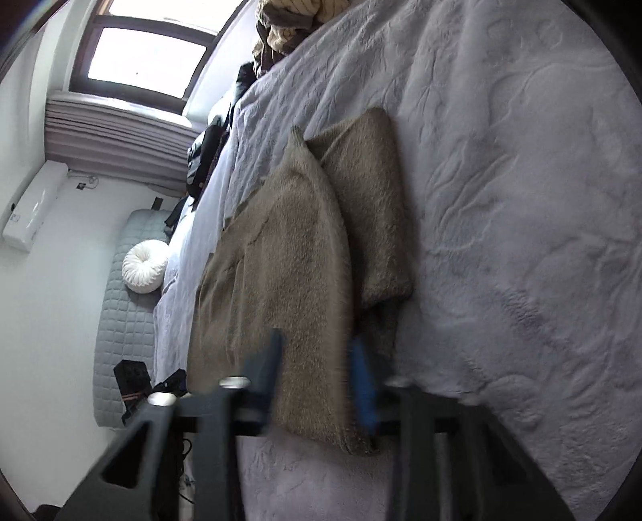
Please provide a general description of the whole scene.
The image shows a bedroom viewed sideways, with a brown, fuzzy piece of fabric lying on a bed covered by a pale grey-lilac quilted spread. Two dark gripper fingers extend towards the fabric from the edge of the view. In the background are a white wall, a padded headboard, a round white cushion, a wall-mounted white unit and a window.
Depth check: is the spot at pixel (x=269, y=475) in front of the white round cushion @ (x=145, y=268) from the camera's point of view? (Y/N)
Y
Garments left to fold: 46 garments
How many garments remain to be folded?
46 garments
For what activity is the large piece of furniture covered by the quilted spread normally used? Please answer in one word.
Sleeping
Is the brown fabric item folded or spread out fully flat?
The brown fabric item is loosely folded.
